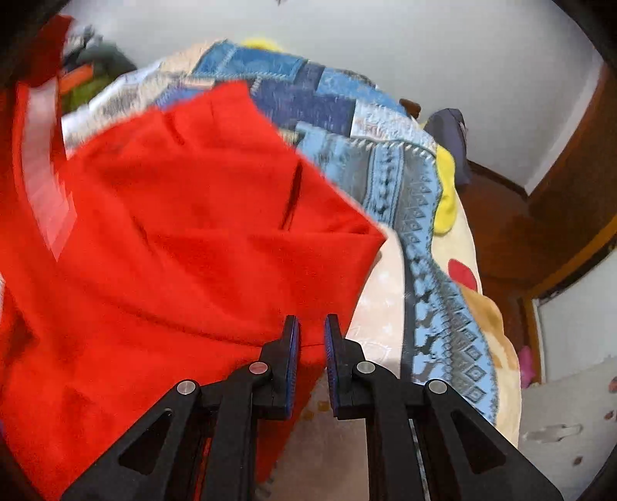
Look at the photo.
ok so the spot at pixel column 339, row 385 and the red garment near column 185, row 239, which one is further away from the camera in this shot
red garment near column 185, row 239
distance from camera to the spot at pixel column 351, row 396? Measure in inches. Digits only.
2.7
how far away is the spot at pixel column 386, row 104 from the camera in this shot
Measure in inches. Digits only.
14.5
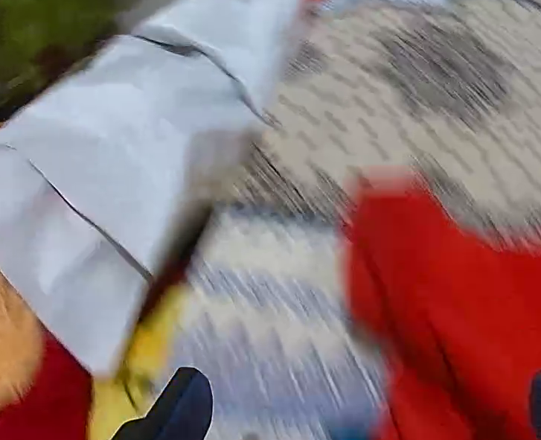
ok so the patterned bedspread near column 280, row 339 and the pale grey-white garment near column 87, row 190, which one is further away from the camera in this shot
pale grey-white garment
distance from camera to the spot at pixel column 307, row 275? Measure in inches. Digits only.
9.2
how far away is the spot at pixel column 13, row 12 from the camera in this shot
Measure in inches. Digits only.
37.0
